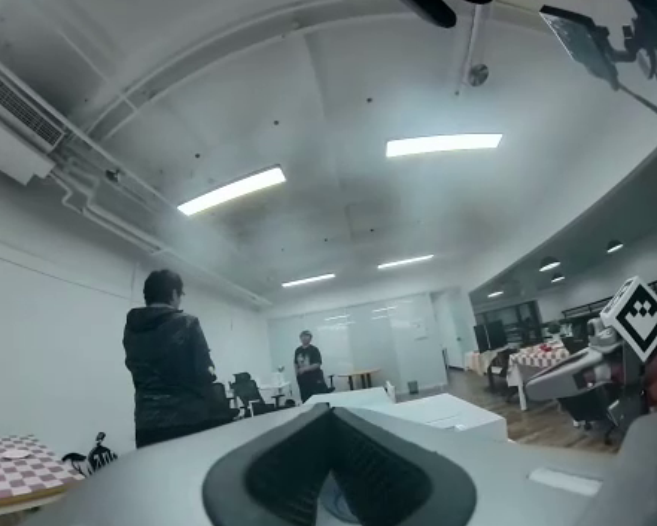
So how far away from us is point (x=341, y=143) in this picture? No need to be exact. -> 3.0 m
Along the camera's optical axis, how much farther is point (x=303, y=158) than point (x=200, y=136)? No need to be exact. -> 0.7 m
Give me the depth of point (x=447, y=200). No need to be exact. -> 4.4 m
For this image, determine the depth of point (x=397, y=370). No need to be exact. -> 5.2 m
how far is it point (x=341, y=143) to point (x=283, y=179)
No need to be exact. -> 1.3 m
